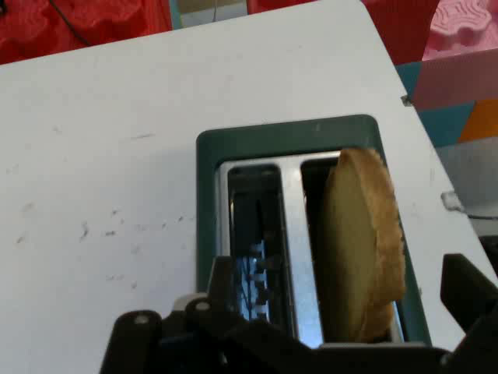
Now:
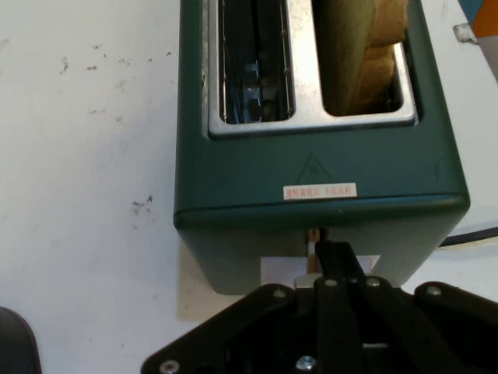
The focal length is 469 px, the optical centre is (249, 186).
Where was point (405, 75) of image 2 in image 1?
[399, 329]
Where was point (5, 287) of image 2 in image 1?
out of view
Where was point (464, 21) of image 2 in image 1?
[451, 188]
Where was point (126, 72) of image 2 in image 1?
[142, 237]
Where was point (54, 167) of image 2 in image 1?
[74, 337]
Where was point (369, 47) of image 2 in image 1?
[366, 310]
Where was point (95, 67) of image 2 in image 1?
[113, 232]
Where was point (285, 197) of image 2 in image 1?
out of view
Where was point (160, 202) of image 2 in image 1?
out of view
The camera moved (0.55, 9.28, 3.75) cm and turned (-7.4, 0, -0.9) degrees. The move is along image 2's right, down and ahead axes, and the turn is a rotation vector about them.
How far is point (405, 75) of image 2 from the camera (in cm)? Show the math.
In image 1: (399, 329)
Lens distortion: small
With the camera's turn undone = (399, 329) rotated by (7.4, 0, 0.9) degrees = (393, 267)
Shift in y = 267 - 75 = 192 px
Pixels from centre = 267 - 186 = 81 px
Depth = (focal length * move down - pixels from centre * move ahead) / shift = (469 * 9.28 - 81 * 3.75) / 192 = (4352.32 - 303.75) / 192 = 4048.57 / 192 = 21.1 cm
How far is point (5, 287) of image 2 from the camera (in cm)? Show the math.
In image 1: out of view, so can't triangulate
Depth ~ 35.6 cm
